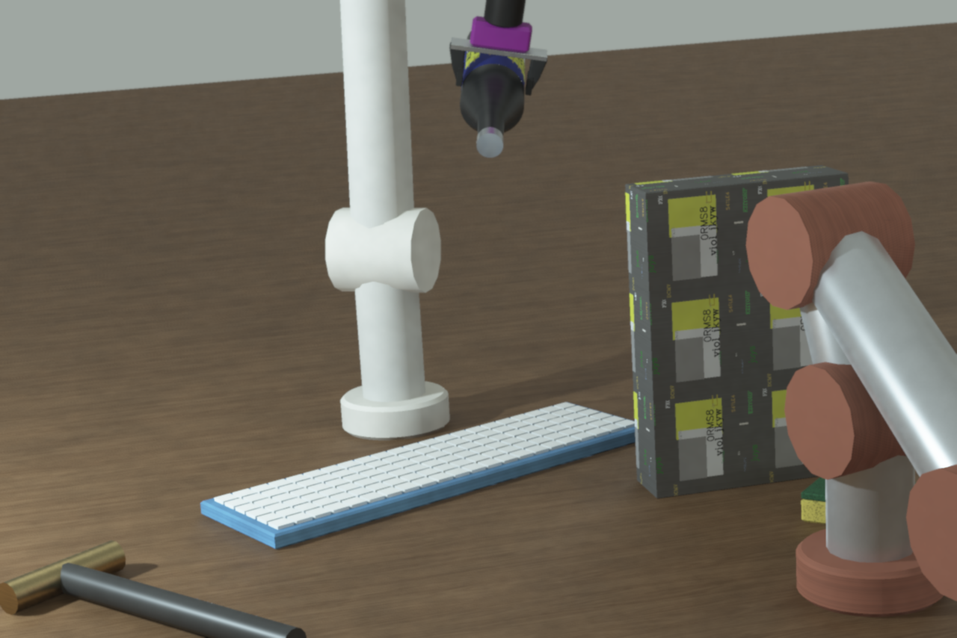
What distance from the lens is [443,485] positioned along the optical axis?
1.648m

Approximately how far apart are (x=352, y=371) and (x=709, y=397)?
0.624 metres

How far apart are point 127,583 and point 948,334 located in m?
1.108

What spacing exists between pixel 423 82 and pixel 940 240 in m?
2.969

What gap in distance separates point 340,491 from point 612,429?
29.6 cm

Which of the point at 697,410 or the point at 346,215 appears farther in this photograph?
the point at 346,215

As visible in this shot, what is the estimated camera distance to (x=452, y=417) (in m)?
1.913

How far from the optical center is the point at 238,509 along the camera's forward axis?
160.8cm

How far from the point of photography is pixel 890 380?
1.227m

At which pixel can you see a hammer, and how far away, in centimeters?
[133,597], 140.5 centimeters

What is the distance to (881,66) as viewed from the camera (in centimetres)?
513.2

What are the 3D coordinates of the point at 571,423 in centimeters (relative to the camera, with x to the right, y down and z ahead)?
(9.3, 10.4, 180.6)

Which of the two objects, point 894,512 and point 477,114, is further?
point 477,114

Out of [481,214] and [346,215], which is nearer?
[346,215]

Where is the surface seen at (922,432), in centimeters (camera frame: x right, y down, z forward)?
(29.2, 7.4, 119.0)

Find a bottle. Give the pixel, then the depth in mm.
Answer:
(492, 97), 2095 mm

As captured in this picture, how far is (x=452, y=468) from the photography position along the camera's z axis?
5.533 feet

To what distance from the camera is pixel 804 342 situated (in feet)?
5.319

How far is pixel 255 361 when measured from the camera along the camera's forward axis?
220.1 cm
